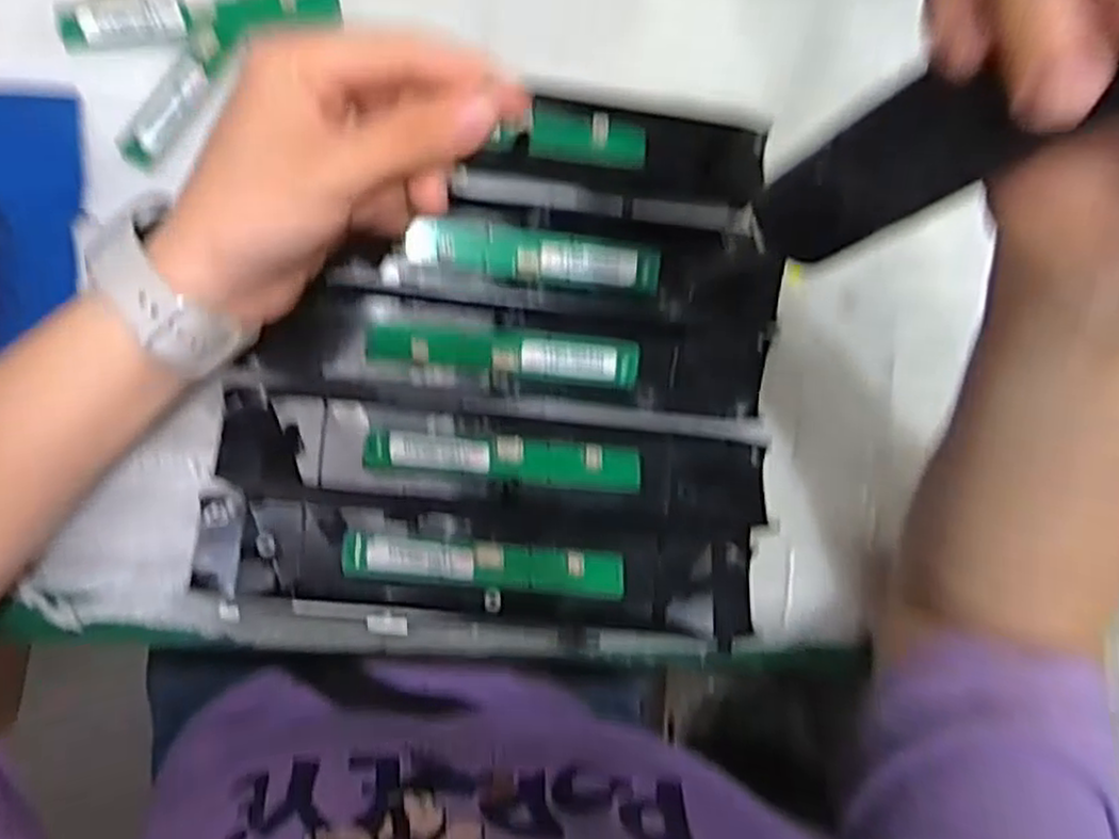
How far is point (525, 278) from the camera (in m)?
0.395
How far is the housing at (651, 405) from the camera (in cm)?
40.4
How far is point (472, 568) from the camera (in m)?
0.370
